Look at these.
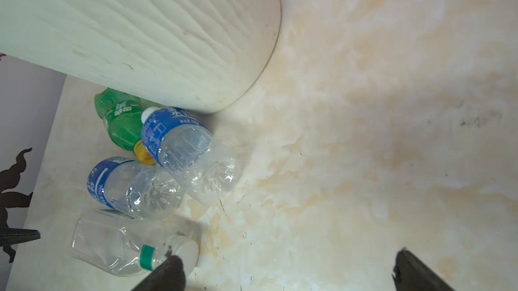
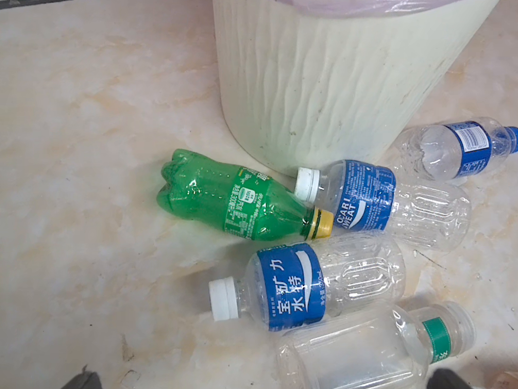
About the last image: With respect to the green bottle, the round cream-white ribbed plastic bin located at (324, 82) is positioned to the right in the frame.
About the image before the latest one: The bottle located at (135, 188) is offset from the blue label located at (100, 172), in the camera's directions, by 64 millimetres to the right, 12 millimetres down and 27 millimetres back.
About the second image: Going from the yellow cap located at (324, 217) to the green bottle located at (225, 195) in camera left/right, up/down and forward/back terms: 88 millimetres to the left, 18 millimetres up and 10 millimetres back.
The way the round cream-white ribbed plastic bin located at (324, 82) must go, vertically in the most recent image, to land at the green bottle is down.
